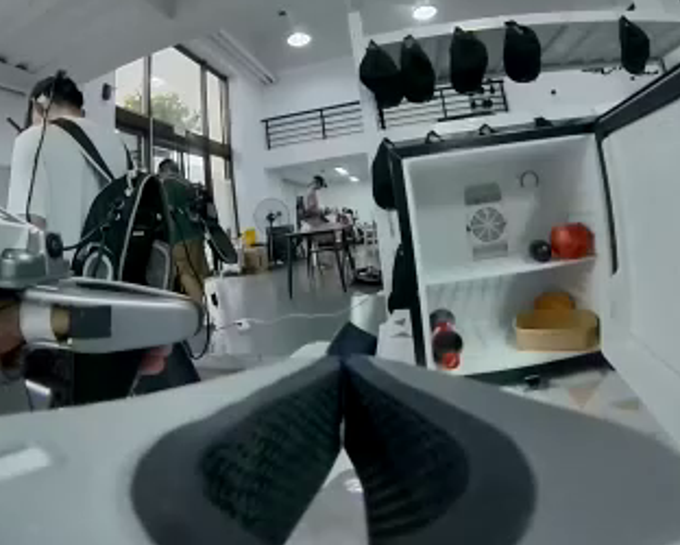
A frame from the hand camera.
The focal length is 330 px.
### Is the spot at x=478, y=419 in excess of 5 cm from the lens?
Yes

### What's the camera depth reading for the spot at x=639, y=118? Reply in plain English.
Maybe 32.4 cm.

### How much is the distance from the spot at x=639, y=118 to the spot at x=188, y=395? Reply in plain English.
I get 56.3 cm.

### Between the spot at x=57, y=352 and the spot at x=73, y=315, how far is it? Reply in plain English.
Looks like 3.6 cm.

